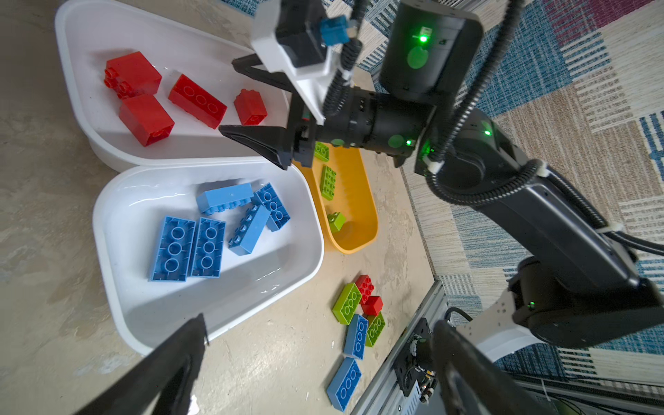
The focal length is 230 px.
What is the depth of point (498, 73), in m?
0.632
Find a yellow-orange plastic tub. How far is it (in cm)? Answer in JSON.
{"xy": [351, 202], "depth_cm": 51.1}
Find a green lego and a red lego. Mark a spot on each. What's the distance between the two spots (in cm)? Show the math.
Green lego: pixel (347, 304), depth ≈ 42.7 cm
Red lego: pixel (187, 95), depth ≈ 29.9 cm
Offset in the image plane ≈ 37.6 cm
Depth offset = 42.7 - 29.9 = 12.8 cm
Total distance = √(offset in the image plane² + depth offset²) = √(37.6² + 12.8²) = 39.7 cm
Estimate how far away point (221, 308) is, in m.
0.274
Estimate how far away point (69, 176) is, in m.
0.222
